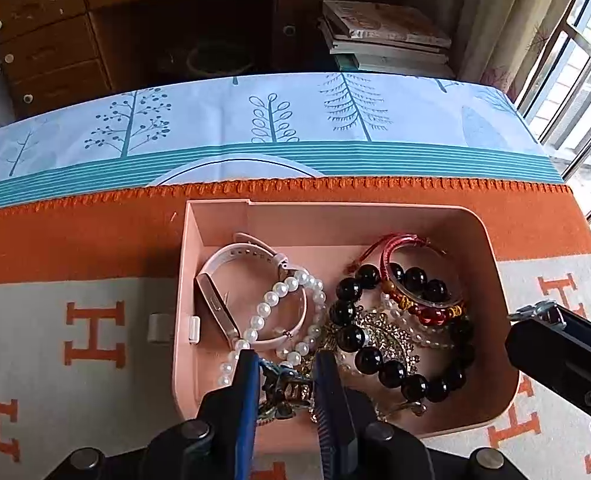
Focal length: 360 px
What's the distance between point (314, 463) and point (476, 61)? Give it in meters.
0.706 m.
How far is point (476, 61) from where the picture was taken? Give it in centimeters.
57.3 cm.
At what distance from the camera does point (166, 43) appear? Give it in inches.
41.3 in.
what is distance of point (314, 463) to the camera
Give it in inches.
6.7 in.
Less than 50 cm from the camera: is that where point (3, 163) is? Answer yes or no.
Yes.
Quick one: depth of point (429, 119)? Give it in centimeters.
32.5 cm.
